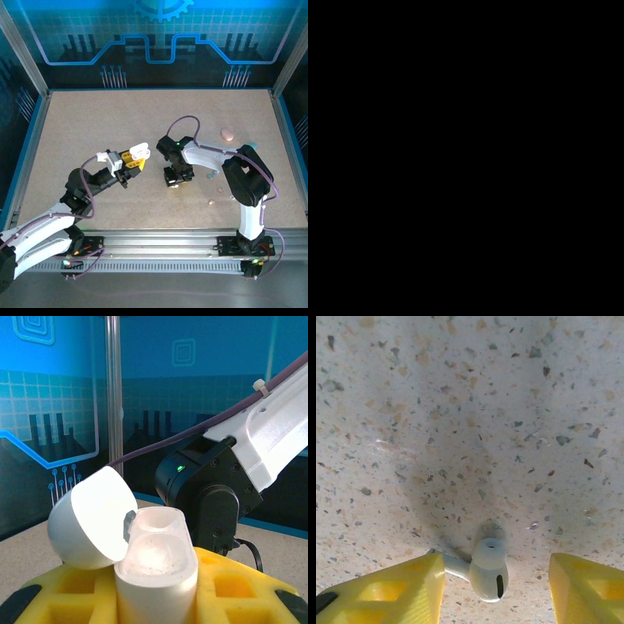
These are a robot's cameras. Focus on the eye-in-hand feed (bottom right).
The sideways and vertical offset from the gripper's axis to the white earbud at (x=488, y=569) is 0.3 centimetres to the left and 0.0 centimetres down.
Looking through the camera, the white earbud at (x=488, y=569) is about 9.2 centimetres away.
